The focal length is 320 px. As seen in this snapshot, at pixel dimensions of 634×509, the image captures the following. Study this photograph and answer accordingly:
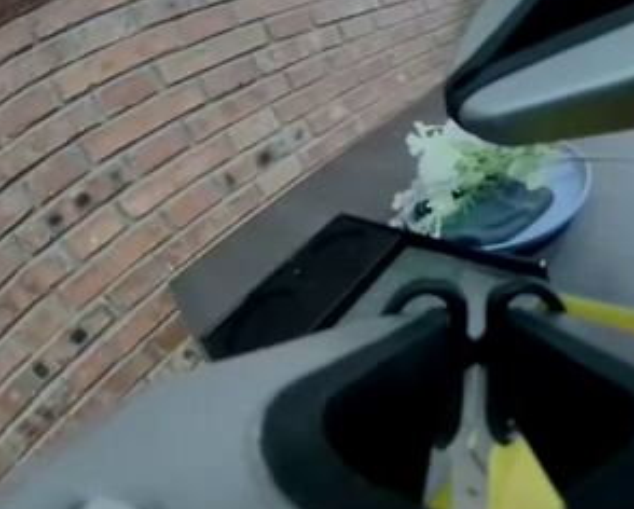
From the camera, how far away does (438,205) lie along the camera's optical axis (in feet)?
1.271

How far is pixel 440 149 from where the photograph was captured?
0.355 m

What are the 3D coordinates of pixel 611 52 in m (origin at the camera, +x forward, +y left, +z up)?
(0.048, -0.073, 0.050)

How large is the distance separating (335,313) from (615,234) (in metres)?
0.296

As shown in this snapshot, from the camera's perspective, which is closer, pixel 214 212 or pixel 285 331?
pixel 285 331

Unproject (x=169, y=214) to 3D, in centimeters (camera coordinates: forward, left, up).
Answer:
(68.3, 29.2, 6.6)

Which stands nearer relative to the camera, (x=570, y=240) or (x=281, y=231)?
(x=570, y=240)

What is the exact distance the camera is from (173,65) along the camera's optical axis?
59.3 cm

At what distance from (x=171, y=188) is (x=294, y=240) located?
27.6cm

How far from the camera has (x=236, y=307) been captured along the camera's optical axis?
362 millimetres

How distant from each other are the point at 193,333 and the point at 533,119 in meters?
0.556

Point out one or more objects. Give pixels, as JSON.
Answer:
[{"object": "scissors", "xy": [460, 458]}]

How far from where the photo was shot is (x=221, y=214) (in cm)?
73.4

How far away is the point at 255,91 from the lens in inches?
26.92

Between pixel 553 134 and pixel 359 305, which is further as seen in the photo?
pixel 359 305

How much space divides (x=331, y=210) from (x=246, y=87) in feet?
1.079

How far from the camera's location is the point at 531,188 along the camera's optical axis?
0.331 meters

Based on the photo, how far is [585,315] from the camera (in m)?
0.193
